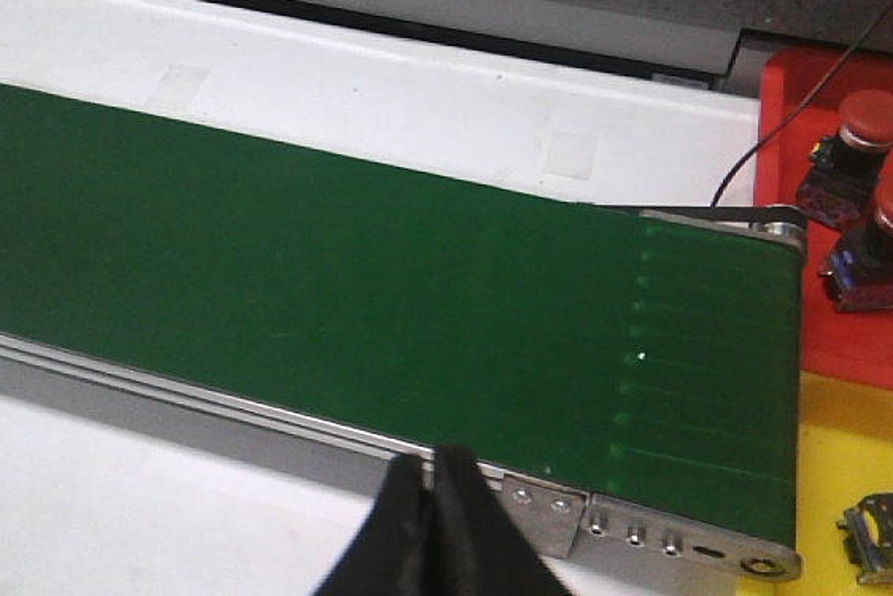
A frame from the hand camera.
- If this image were split down the middle into two tiles, which tile would hold the red cap at (877, 116), left or right?
(a) right
(b) left
- a
- To turn away from the red cap at (877, 116), should the wrist camera pan left or right?
(a) right
(b) left
- b
